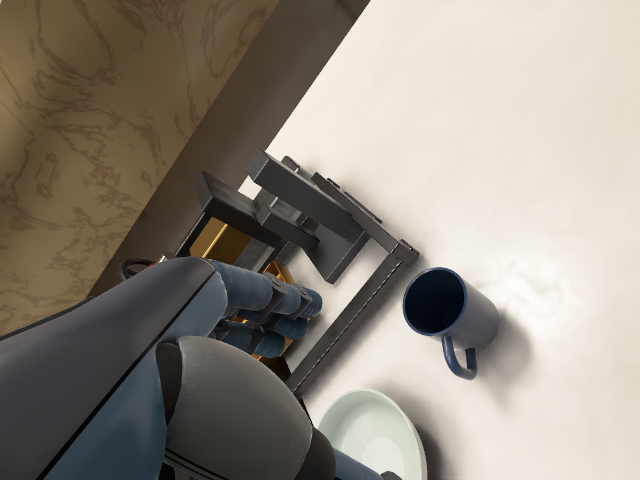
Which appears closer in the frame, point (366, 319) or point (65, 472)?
point (65, 472)

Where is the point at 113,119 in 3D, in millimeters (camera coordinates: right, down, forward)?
(-1005, -586, 1825)

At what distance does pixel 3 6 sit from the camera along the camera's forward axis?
1498mm

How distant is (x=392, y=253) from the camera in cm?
50.4

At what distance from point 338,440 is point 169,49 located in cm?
188.9

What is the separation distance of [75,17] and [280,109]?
4.083ft

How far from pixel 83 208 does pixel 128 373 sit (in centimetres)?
225.5

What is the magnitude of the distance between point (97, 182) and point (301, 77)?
1.427 m

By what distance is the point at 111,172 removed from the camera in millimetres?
1932

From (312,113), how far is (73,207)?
5.173 ft

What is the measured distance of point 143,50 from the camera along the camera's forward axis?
1.742 m

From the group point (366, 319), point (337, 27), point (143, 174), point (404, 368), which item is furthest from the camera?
point (337, 27)

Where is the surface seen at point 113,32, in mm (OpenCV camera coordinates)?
(-919, -923, 1669)

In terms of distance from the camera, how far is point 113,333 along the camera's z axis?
6.9 cm

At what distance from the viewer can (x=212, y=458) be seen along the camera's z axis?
7.2cm

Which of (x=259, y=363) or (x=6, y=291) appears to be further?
(x=6, y=291)

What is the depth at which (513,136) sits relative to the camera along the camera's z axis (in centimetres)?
51.5

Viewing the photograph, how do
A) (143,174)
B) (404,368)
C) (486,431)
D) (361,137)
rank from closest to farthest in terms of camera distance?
(486,431) → (404,368) → (361,137) → (143,174)

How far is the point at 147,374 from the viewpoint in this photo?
0.219ft

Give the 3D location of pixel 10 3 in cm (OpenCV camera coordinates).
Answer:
(-123.9, -94.7, 150.2)

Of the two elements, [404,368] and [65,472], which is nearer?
[65,472]

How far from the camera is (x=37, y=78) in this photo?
1.643 m

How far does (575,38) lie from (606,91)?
11.5 cm
